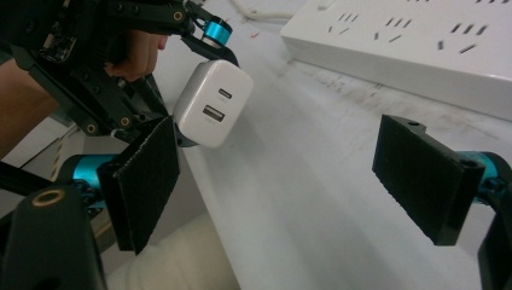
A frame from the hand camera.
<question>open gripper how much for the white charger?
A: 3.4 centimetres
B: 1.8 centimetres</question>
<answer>A</answer>
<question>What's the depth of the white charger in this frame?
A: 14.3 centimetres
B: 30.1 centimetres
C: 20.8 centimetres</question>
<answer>A</answer>
